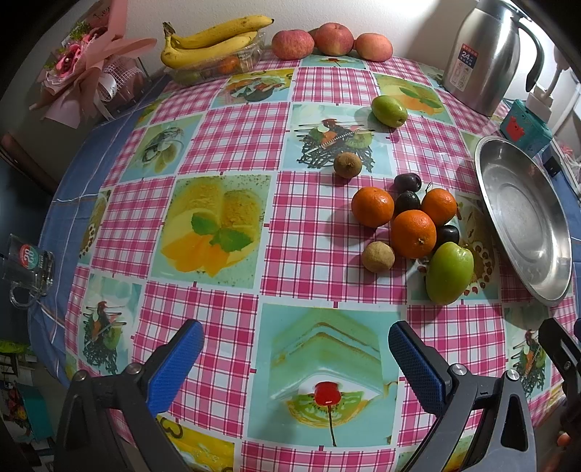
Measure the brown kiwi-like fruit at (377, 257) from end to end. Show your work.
Physical span ≈ 2.6 cm
Edge pixels: (363, 250), (393, 265)
Span in pixels = sqrt((393 - 363)^2 + (265 - 250)^2) = 34 px
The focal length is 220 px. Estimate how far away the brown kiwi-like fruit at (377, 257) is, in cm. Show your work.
Distance = focal length * physical span / span in pixels = 220 * 2.6 / 34 = 16.8 cm
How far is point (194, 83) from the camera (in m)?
0.298
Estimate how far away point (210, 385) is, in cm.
15.2
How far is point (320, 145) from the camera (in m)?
0.222
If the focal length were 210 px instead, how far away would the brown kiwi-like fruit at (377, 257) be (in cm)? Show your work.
Distance = focal length * physical span / span in pixels = 210 * 2.6 / 34 = 16.1 cm
